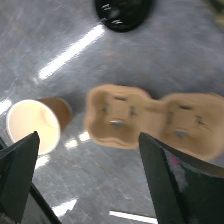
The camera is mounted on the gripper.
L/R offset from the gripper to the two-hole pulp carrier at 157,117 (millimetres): right 102
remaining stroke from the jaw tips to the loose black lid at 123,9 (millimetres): 223
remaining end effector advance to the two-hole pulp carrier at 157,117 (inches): 3.5
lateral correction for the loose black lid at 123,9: right
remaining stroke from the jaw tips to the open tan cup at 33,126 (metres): 0.117
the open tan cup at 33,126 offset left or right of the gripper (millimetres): left 103
